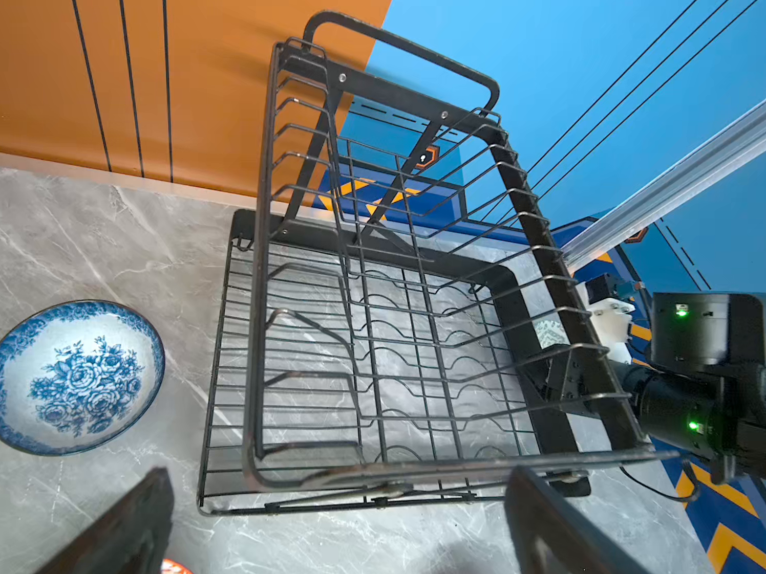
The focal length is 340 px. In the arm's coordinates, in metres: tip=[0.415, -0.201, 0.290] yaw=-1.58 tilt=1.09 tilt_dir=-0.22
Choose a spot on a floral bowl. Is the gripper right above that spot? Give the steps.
Floral bowl: pixel (72, 372)
Spot straight below the gripper: (308, 498)
Error right in the picture: about -0.150 m
Error up in the picture: about 0.106 m
Picture right, in the arm's axes = (cos(yaw), sin(yaw)) = (cos(-1.58), sin(-1.58)) = (-0.009, -1.000)
Picture up, in the arm's axes = (-sin(yaw), cos(yaw)) = (1.000, -0.009)
Move = error right * picture right + error up * picture up = -0.150 * (-0.009, -1.000) + 0.106 * (1.000, -0.009) = (0.107, 0.149) m
Goal = tip + move = (0.415, -0.201) + (0.107, 0.149) = (0.522, -0.052) m
Length of the move = sqrt(0.107^2 + 0.149^2) = 0.183 m
Lined up (within 0.02 m)? 0.183 >= 0.02, so no
